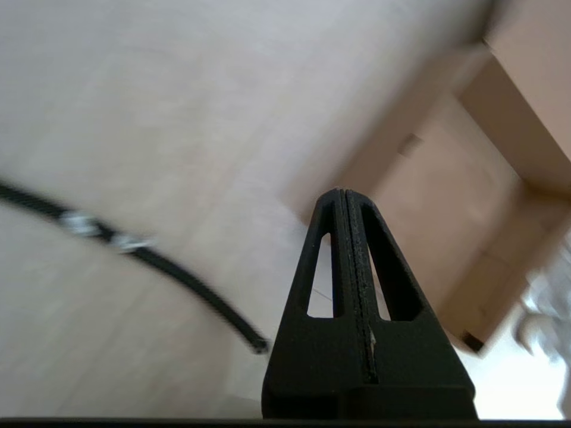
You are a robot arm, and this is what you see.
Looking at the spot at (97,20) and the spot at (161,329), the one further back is the spot at (161,329).
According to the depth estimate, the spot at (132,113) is 17.9 inches from the camera.
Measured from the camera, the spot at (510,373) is 29.3 inches away.
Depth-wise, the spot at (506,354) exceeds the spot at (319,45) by 9.4 inches.
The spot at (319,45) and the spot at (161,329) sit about 17.0 inches from each other.
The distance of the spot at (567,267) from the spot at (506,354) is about 8.3 inches.
